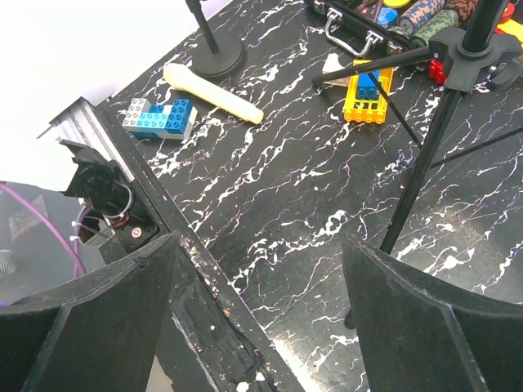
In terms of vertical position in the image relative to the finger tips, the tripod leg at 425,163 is further up.
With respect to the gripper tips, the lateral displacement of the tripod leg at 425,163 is 15.7cm to the right.
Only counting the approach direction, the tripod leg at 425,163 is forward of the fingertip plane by 14.1cm.
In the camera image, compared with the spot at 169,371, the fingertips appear higher.
